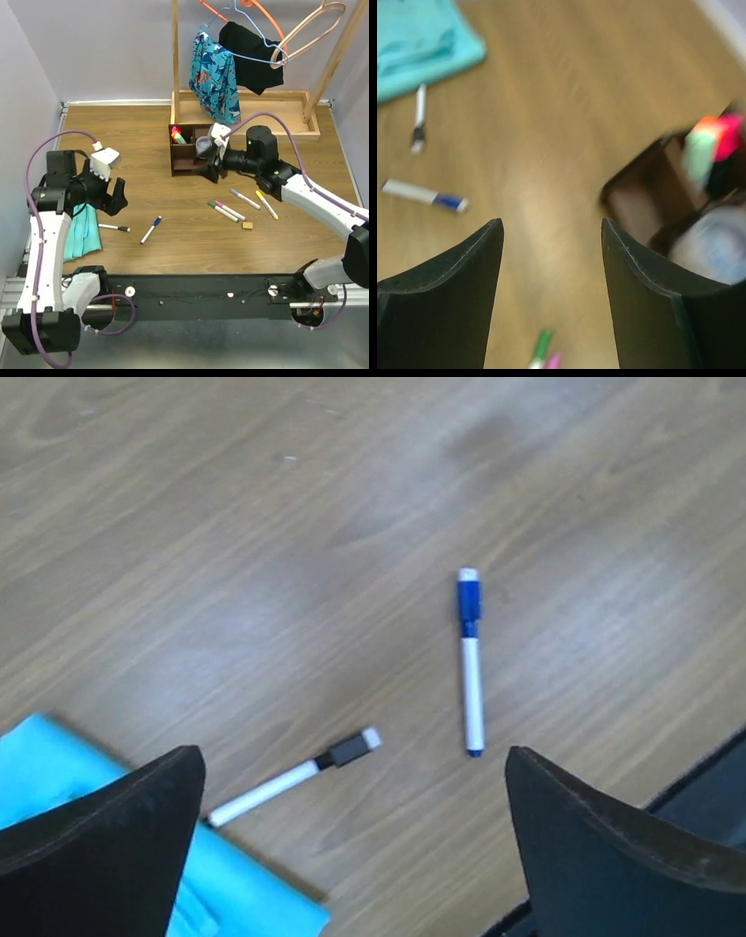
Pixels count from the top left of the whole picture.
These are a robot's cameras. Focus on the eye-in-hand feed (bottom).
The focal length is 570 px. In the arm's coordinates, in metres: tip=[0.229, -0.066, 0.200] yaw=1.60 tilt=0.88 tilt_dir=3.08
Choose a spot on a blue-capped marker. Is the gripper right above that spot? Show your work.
Blue-capped marker: at (468, 659)
Where the gripper would land: (333, 719)
Error right in the picture ≈ 0.079 m
Error up in the picture ≈ 0.035 m
Picture right, in the arm's axes = (cos(yaw), sin(yaw)) = (cos(1.60), sin(1.60)) = (-0.029, 1.000)
Picture up, in the arm's axes = (-sin(yaw), cos(yaw)) = (-1.000, -0.029)
Move = error right × picture right + error up × picture up = 0.079 × (-0.029, 1.000) + 0.035 × (-1.000, -0.029) = (-0.037, 0.078) m
Target = tip + move = (0.229, -0.066) + (-0.037, 0.078) = (0.192, 0.012) m
Length of the move = √((-0.037)² + 0.078²) = 0.086 m
Lined up (within 0.02 m)? 0.086 ≥ 0.02, so no
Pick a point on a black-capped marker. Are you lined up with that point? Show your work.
Black-capped marker: at (294, 778)
Where the gripper would land: (333, 719)
Error right in the picture ≈ -0.023 m
Error up in the picture ≈ -0.033 m
Picture right, in the arm's axes = (cos(yaw), sin(yaw)) = (cos(1.60), sin(1.60)) = (-0.029, 1.000)
Picture up, in the arm's axes = (-sin(yaw), cos(yaw)) = (-1.000, -0.029)
Move = error right × picture right + error up × picture up = -0.023 × (-0.029, 1.000) + (-0.033) × (-1.000, -0.029) = (0.034, -0.022) m
Target = tip + move = (0.229, -0.066) + (0.034, -0.022) = (0.263, -0.088) m
Length of the move = √(0.034² + (-0.022)²) = 0.040 m
Lined up (within 0.02 m)? 0.040 ≥ 0.02, so no
